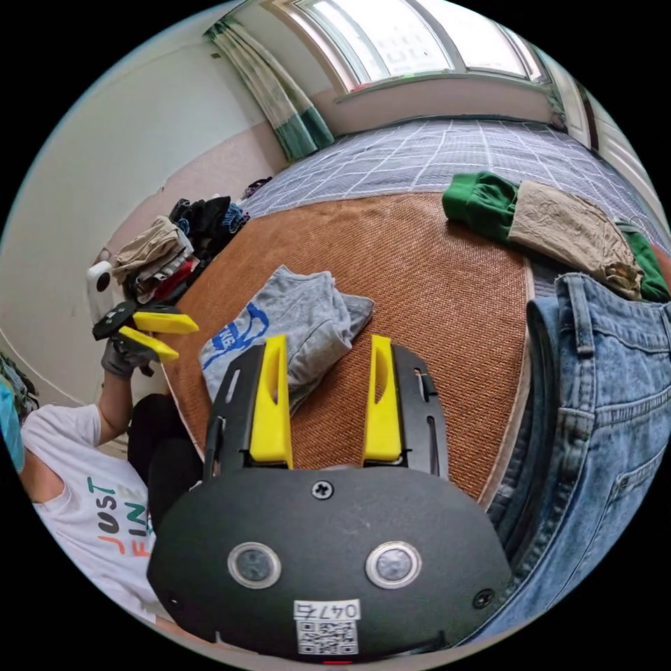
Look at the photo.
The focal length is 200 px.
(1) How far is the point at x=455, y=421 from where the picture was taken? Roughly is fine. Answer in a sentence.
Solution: The distance between the lens and the point at x=455, y=421 is 167mm.
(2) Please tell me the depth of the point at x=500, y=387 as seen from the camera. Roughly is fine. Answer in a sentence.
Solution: The camera's distance to the point at x=500, y=387 comes out to 159mm.
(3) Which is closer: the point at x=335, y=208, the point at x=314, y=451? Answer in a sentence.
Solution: For the point at x=335, y=208 versus the point at x=314, y=451, closer to the camera is the point at x=314, y=451.
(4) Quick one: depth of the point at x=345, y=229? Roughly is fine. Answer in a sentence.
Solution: By my estimate, the point at x=345, y=229 is 409mm from the camera.
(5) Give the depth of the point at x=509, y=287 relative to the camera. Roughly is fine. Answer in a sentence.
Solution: From the viewpoint of this photo, the point at x=509, y=287 is 193mm away.
